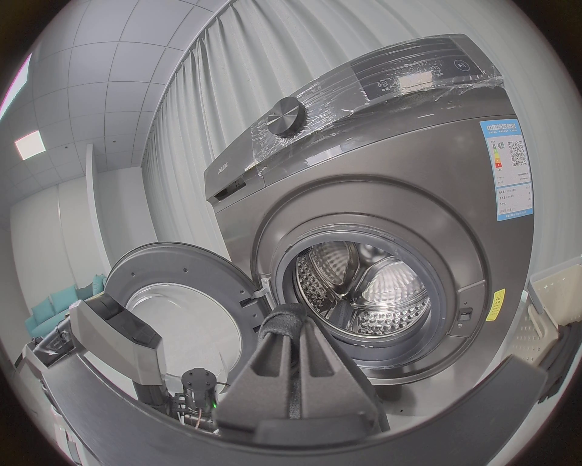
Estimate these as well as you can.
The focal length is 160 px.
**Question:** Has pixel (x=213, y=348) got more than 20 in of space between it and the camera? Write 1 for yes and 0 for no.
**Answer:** 0

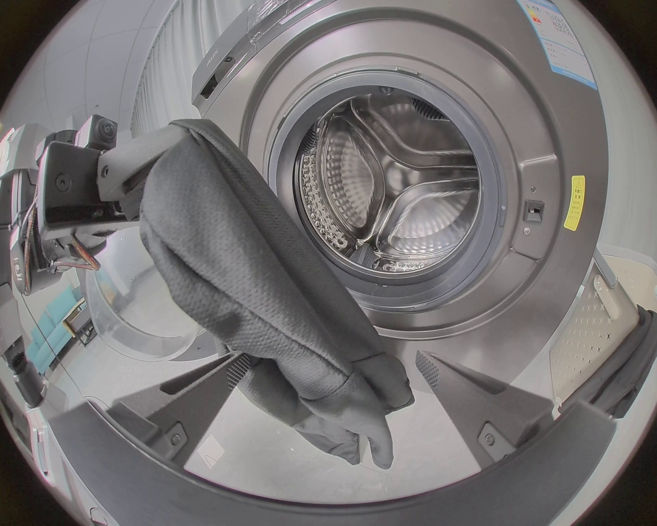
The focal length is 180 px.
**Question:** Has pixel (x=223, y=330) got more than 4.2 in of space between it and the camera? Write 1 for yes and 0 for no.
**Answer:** 0

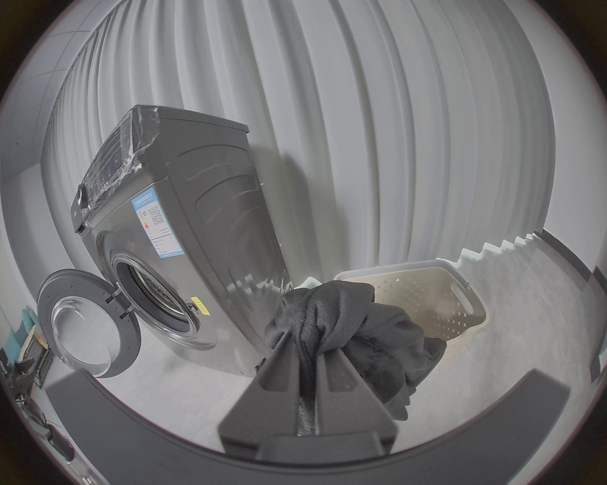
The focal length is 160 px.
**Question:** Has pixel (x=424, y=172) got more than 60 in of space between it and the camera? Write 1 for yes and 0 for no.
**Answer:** 0

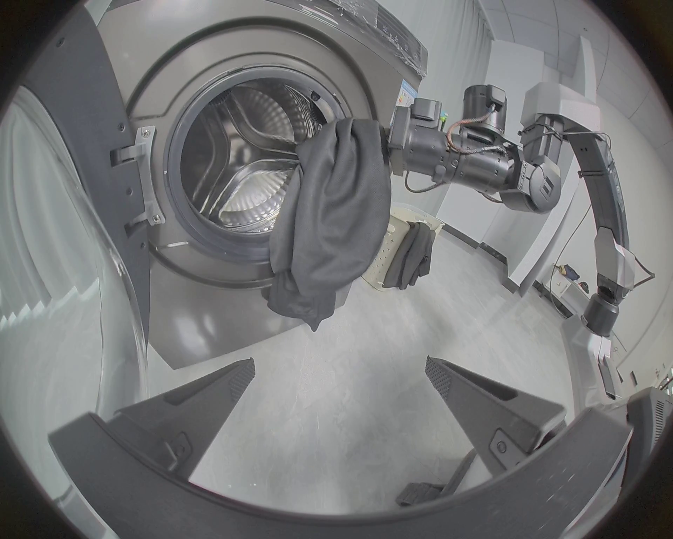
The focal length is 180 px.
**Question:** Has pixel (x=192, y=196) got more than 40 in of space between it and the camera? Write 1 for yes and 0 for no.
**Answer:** 0

